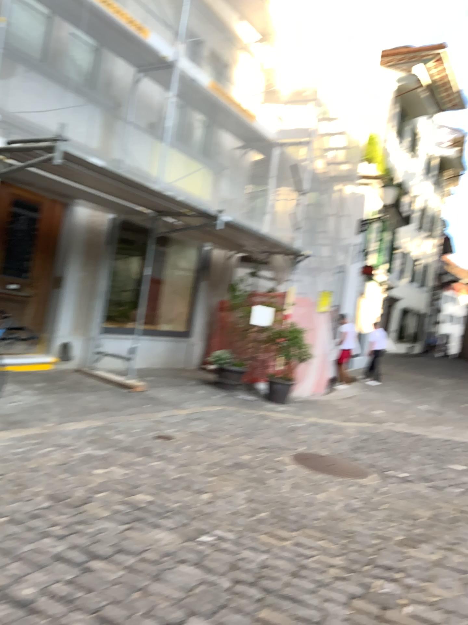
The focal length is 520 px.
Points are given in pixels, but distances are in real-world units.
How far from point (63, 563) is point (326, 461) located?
9.18 ft

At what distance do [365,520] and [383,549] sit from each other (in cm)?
41

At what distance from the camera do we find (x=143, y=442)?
4562mm

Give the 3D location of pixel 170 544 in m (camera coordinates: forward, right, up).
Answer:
(2.77, -0.33, -1.27)

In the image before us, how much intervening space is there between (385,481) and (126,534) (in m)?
2.38

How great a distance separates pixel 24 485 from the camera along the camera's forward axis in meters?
3.29

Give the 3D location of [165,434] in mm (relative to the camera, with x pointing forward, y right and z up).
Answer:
(4898, -634, -1212)

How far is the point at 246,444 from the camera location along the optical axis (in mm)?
4961

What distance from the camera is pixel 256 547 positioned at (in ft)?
9.43

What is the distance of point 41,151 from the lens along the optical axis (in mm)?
4453

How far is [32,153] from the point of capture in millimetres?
4395

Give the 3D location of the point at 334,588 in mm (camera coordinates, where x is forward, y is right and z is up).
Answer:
(2547, 494, -1382)

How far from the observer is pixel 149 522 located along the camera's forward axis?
9.81ft

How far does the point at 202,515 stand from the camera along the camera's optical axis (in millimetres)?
3203

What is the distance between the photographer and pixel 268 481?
13.1 ft
